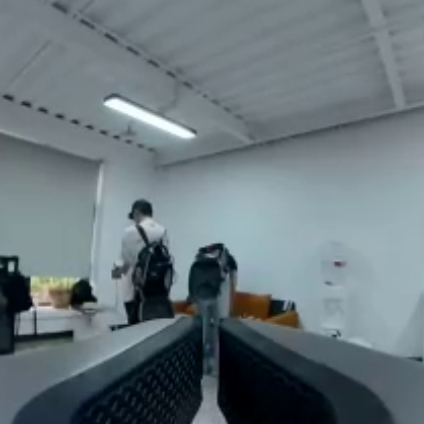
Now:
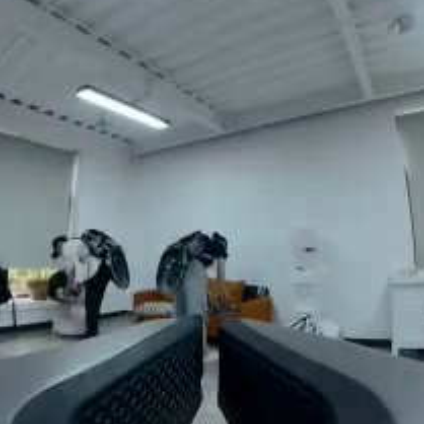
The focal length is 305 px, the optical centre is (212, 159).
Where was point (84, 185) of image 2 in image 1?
[108, 194]
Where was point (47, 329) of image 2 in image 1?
[68, 338]
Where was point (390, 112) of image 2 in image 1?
[423, 122]
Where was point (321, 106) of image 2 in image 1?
[352, 116]
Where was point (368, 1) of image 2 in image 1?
[402, 6]
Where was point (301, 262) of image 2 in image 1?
[330, 277]
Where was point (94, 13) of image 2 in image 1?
[123, 20]
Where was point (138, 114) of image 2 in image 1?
[166, 124]
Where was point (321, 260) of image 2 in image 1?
[351, 275]
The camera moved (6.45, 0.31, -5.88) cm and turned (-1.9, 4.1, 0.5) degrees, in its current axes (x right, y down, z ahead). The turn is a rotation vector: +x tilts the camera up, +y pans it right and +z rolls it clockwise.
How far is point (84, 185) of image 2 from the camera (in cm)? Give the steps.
Match in image 1: (108, 194)
Lens distortion: too large to triangulate
Depth ≈ 408.4 cm
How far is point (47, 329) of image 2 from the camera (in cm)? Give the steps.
Match in image 1: (68, 338)
Lens distortion: too large to triangulate
Depth ≈ 310.0 cm
